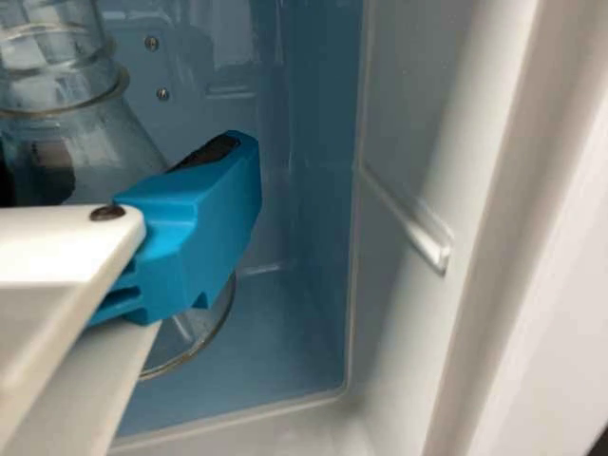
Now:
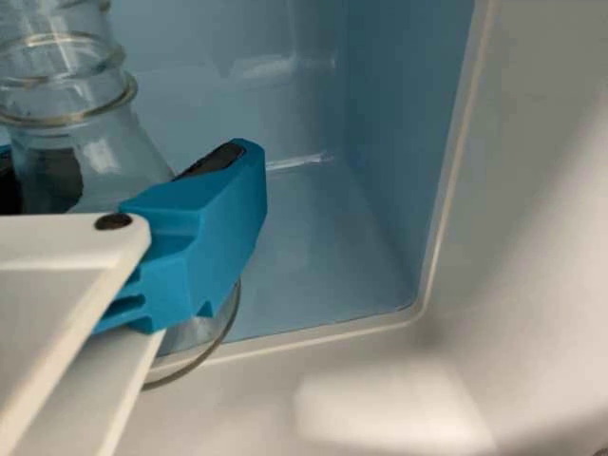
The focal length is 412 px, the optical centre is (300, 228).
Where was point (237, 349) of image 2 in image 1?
[212, 421]
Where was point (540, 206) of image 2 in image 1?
[387, 331]
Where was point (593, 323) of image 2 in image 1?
[410, 399]
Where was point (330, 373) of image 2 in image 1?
[280, 439]
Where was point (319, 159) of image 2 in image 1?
[282, 267]
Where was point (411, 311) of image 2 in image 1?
[340, 389]
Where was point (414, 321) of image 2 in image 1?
[343, 398]
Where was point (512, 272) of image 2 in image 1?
[383, 366]
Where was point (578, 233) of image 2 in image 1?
[399, 349]
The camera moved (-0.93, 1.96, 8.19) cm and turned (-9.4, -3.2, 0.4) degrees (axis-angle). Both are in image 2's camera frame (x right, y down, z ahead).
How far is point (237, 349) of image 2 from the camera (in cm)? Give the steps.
In image 1: (212, 421)
Lens distortion: small
With the camera's turn undone = (212, 421) rotated by (9.4, 3.2, -0.4) degrees = (241, 343)
Disparity in y = 343 - 349 = -6 px, too small to triangulate
Depth by eye ~ 18.1 cm
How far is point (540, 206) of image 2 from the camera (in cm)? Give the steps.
In image 1: (387, 331)
Lens distortion: small
With the camera's turn undone = (387, 331) rotated by (9.4, 3.2, -0.4) degrees = (409, 262)
Disparity in x = 409 - 540 = -131 px
Pixels from centre = 409 - 300 = 109 px
Depth = (focal length * move right - pixels from centre * move ahead) / disparity = (412 * (-0.93) - 109 * 8.19) / (-131) = (-383.16 - 892.71) / (-131) = -1275.87 / (-131) = 9.7 cm
